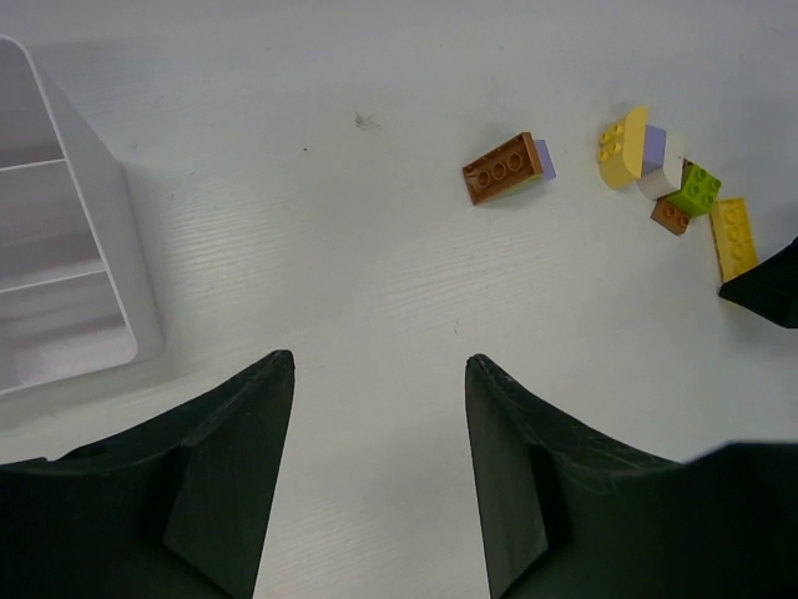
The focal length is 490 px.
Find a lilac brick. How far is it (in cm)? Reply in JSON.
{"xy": [655, 136], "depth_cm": 39.8}
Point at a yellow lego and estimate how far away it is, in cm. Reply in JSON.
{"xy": [621, 142], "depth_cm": 39.3}
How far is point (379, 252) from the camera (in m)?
0.371
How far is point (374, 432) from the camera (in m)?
0.359
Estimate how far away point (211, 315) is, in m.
0.340
